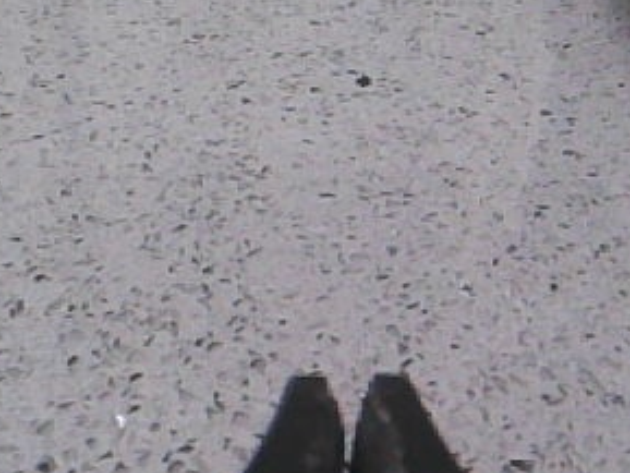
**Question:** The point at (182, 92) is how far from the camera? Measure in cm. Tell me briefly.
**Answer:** Depth: 25.2 centimetres.

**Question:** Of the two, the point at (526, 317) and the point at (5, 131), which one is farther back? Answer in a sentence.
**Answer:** The point at (5, 131) is farther.

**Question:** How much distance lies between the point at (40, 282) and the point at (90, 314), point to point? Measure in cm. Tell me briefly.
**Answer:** About 1.4 centimetres.

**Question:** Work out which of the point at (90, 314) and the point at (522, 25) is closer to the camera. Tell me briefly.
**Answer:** The point at (90, 314), I think.

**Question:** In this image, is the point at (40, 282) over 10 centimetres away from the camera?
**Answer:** Yes

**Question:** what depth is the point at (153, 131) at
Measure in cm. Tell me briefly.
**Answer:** Estimated at 23.9 centimetres.

